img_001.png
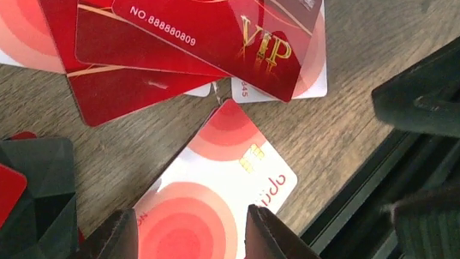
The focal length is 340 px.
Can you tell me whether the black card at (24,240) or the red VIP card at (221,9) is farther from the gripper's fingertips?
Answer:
red VIP card
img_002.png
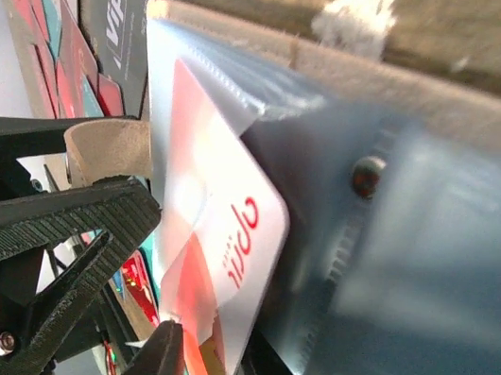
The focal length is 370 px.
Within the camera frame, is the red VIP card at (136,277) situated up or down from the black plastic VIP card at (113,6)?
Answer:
down
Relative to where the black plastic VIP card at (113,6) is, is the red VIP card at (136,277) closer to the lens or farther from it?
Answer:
farther
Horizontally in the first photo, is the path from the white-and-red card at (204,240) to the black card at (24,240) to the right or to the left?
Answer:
left
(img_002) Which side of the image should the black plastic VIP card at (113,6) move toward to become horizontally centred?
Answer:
right
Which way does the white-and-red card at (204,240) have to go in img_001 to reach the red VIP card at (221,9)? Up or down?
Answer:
up
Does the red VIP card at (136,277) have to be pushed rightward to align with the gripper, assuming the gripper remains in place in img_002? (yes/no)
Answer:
Yes.
